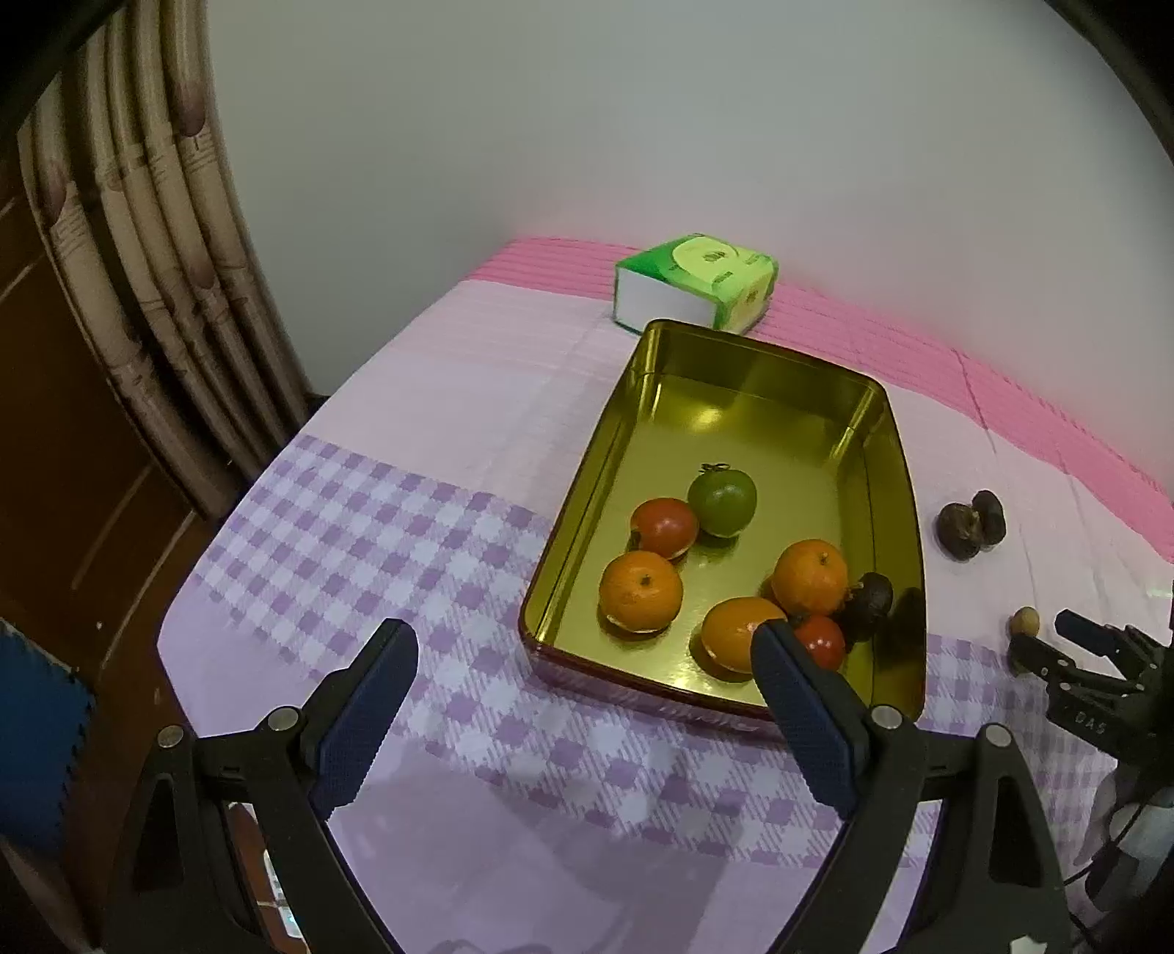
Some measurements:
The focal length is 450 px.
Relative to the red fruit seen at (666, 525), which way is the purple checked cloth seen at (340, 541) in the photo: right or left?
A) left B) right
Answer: A) left
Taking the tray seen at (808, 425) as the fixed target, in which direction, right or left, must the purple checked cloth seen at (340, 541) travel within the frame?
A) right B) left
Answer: A) right
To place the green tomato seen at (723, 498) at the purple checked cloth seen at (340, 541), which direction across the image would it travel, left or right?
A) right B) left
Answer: B) left
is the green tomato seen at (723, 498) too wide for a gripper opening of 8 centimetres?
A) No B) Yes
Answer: A) No
